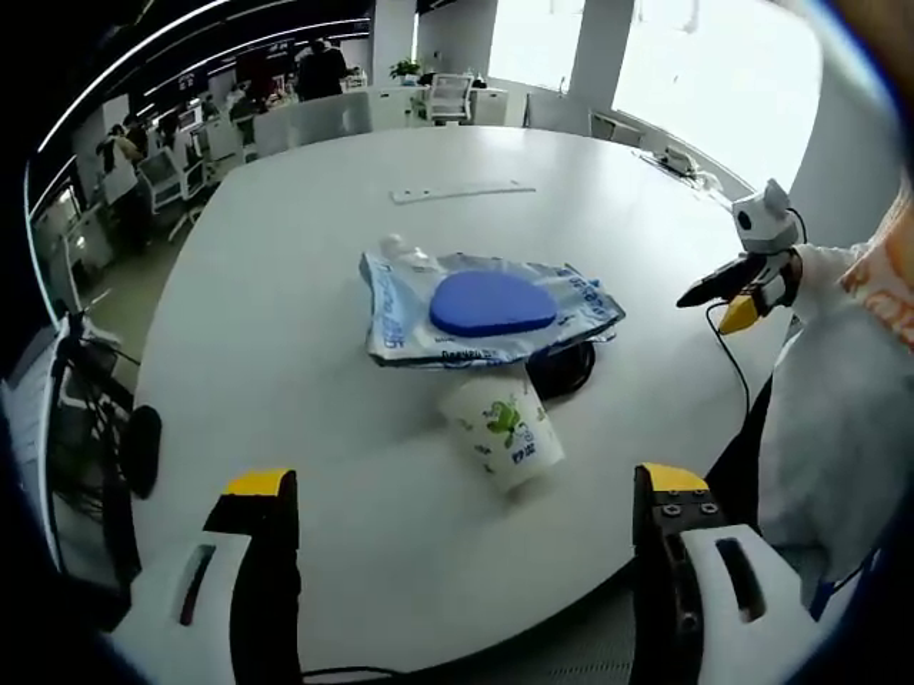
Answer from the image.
Q: Distance from camera: which is greater, the white paper cup at 503,428 or the big white table at 286,243?
A: big white table
Q: Give your best guess for how wide the white paper cup at 503,428 is. Use centimetres.
A: 6.4
Q: how far away is the long white strip at 464,189 from the camera in this shot
Use centimetres.
A: 52.9
